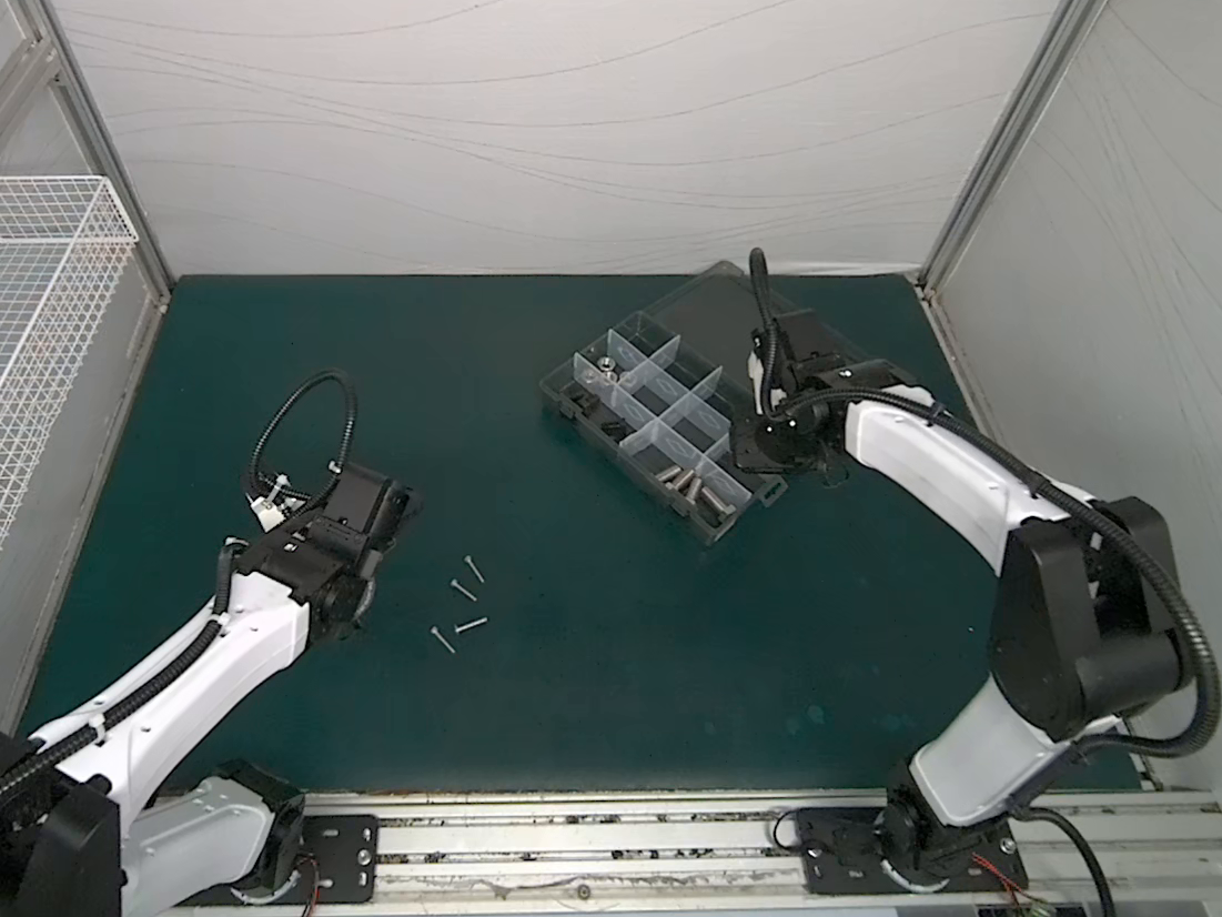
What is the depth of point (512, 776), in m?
0.801
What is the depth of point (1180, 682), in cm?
48.7
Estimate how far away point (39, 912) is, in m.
0.395
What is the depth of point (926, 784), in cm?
65.1
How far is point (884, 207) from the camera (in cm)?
119.1
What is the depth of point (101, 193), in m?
0.763
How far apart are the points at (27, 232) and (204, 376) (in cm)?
34.6
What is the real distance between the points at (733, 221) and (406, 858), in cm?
91.4
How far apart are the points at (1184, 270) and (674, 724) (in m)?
0.692
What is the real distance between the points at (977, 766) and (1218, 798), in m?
0.412
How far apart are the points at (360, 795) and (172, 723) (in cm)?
39.4
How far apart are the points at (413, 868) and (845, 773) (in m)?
0.429
